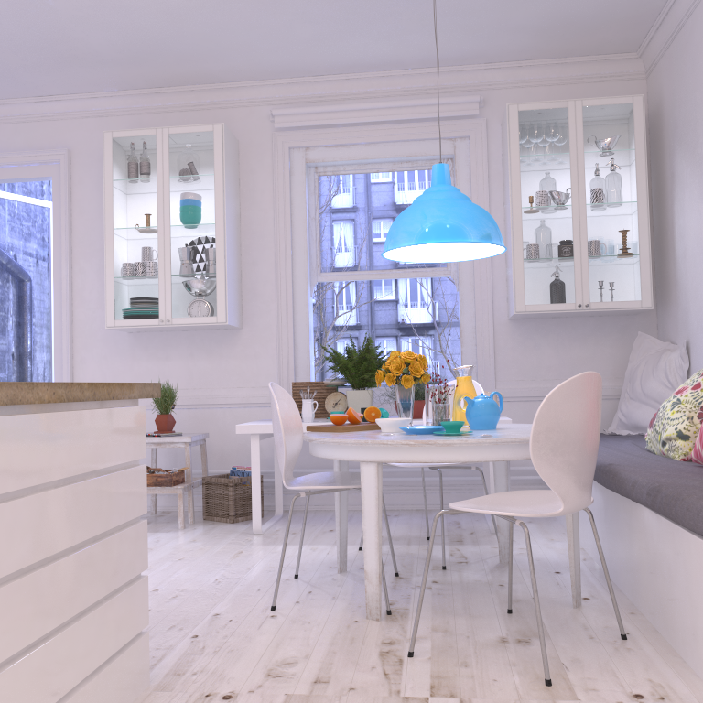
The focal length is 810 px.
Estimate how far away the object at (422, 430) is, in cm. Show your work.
Edges: (401, 430), (444, 430)
True span ≈ 16.6 cm
Span in pixels = 444 − 401 = 43 px
Depth = focal length × true span / span in pixels = 810 × 16.6 / 43 = 312.7 cm
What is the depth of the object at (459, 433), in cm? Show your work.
Edges: (433, 433), (472, 432)
True span ≈ 14.3 cm
Span in pixels = √((472 − 433)² + (433 − 432)²) = 39 px
Depth = focal length × true span / span in pixels = 810 × 14.3 / 39 = 297.0 cm
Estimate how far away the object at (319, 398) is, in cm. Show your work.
Edges: (291, 389), (337, 389)
True span ≈ 29.1 cm
Span in pixels = 337 − 291 = 46 px
Depth = focal length × true span / span in pixels = 810 × 29.1 / 46 = 512.4 cm
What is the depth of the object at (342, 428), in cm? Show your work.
Edges: (305, 426), (379, 427)
True span ≈ 32.4 cm
Span in pixels = √((379 − 305)² + (427 − 426)²) = 74 px
Depth = focal length × true span / span in pixels = 810 × 32.4 / 74 = 354.6 cm
